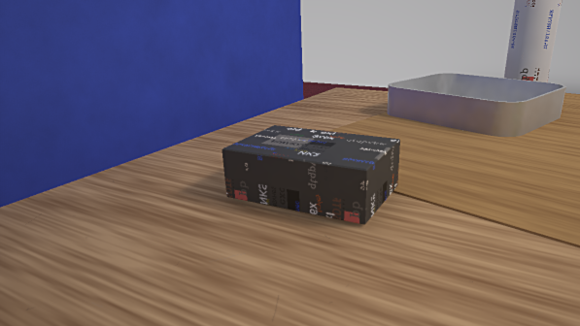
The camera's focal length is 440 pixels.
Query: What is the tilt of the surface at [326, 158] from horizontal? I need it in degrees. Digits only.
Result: 1
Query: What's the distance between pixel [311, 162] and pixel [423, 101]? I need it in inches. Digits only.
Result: 10.1
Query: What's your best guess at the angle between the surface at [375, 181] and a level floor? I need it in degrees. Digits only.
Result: 90
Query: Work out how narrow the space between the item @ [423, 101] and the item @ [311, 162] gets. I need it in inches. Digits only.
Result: 6.6
